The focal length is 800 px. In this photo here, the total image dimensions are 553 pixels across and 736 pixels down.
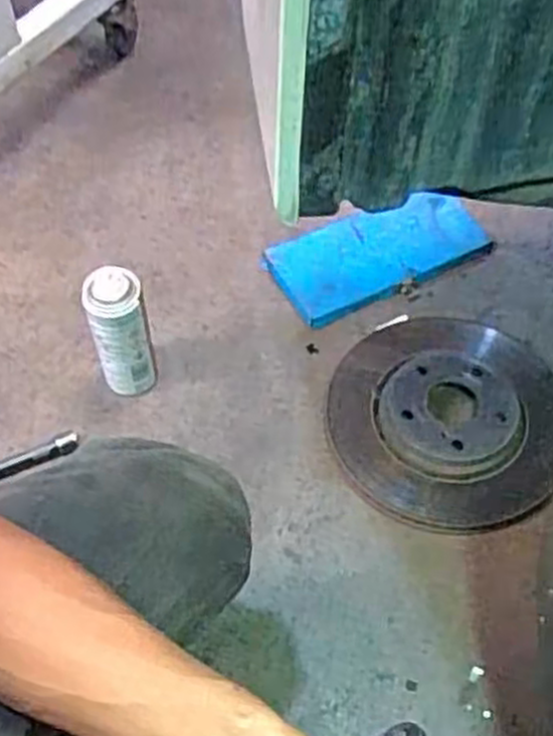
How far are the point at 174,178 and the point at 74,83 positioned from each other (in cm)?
25.8

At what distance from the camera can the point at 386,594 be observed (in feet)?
2.79

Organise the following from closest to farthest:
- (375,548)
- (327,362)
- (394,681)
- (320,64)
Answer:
(320,64) < (394,681) < (375,548) < (327,362)

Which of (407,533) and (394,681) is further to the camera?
(407,533)

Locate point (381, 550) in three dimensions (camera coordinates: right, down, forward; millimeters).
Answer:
(118, 206, 880)

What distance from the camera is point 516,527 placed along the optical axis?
0.88 meters

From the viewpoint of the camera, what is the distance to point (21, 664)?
39.1 cm

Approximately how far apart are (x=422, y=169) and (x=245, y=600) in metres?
0.48

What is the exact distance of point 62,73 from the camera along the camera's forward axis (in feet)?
4.38

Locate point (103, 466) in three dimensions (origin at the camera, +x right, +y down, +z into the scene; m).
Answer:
(-0.110, 0.064, 0.507)

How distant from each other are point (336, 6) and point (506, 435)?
1.974 feet

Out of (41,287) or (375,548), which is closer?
(375,548)

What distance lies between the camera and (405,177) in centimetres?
57.8

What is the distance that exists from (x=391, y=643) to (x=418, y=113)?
1.741ft

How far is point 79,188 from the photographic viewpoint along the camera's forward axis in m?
1.23

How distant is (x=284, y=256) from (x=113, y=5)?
50.2 cm

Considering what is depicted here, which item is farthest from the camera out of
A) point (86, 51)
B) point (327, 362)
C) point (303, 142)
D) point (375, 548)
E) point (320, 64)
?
point (86, 51)

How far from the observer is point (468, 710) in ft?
2.55

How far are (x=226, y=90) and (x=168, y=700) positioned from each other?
1080 millimetres

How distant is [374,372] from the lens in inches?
38.99

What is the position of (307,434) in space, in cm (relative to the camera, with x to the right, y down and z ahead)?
(3.7, 8.3, 96.9)

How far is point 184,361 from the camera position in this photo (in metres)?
1.04

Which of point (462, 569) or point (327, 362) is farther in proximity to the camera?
point (327, 362)
